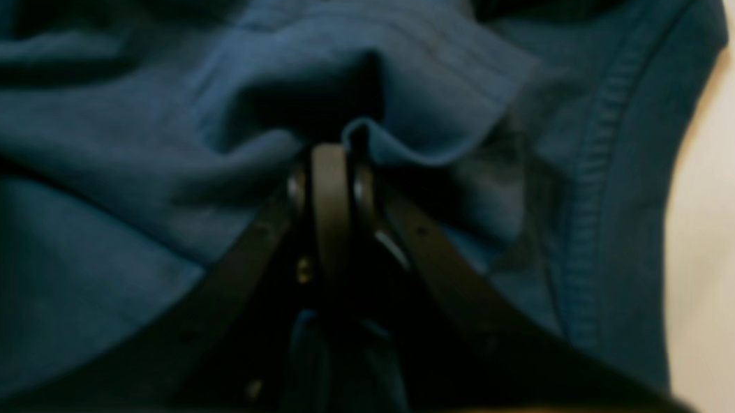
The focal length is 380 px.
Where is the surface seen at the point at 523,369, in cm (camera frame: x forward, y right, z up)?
(5.2, 2.0, -2.1)

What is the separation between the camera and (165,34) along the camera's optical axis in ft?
0.488

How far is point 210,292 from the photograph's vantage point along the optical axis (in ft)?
0.210

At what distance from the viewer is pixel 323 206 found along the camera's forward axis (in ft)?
0.309

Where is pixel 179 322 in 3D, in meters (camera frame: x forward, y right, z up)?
(0.057, -0.029, -0.018)

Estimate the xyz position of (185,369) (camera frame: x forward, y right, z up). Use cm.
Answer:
(4.9, -2.4, -2.1)

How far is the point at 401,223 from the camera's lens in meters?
0.085

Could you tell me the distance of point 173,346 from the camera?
0.173 ft

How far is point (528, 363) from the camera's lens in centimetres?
5.3

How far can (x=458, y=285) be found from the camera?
0.224ft

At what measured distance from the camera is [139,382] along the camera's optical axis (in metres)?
0.046

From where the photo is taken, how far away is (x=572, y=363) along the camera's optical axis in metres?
0.053
